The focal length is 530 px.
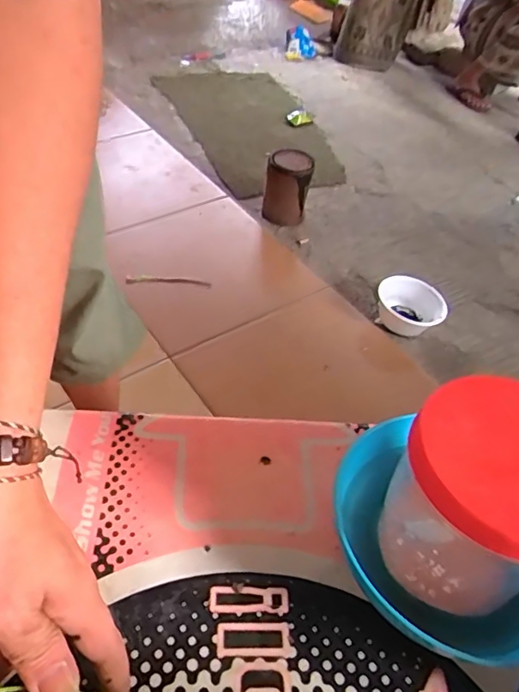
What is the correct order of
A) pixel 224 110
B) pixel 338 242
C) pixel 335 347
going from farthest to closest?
pixel 224 110, pixel 338 242, pixel 335 347

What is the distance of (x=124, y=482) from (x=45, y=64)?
0.27m

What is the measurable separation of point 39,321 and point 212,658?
21.6cm

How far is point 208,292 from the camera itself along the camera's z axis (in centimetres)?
113.4

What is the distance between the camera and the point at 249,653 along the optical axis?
0.31m

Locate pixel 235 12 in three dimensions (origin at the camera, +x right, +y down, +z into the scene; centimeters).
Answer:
(-11.3, -157.7, 249.2)

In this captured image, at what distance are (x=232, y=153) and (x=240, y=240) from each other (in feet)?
1.28

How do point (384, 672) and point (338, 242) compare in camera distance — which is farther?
point (338, 242)

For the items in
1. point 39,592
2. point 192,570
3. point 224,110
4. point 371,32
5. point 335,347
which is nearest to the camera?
point 39,592

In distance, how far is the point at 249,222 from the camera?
1.30m

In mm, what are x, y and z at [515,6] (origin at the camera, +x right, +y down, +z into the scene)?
(894, -1188, 1855)

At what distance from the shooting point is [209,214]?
1323 millimetres

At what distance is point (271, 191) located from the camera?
1296mm

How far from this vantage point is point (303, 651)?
1.018ft

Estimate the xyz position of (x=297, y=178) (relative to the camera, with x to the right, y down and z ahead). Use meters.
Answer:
(0.090, -0.400, 1.259)

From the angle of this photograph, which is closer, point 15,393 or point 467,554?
point 15,393

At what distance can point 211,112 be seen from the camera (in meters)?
1.66

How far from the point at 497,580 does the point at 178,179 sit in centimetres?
130.5

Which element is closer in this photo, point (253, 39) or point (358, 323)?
point (358, 323)

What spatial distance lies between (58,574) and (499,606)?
0.808ft

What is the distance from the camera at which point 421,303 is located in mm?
1103

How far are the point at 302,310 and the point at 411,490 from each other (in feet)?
2.66

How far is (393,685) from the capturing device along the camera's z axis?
0.990 feet
